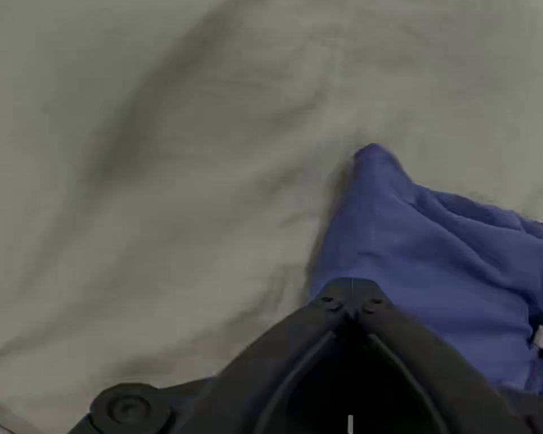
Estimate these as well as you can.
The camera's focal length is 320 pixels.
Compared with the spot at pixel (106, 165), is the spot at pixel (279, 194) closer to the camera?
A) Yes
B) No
B)
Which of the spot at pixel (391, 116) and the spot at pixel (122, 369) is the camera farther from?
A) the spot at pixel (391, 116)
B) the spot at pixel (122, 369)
A)
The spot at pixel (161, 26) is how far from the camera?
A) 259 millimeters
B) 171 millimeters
B)
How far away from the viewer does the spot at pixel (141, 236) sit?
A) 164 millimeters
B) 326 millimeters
A)
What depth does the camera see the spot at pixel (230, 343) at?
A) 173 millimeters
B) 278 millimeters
A)
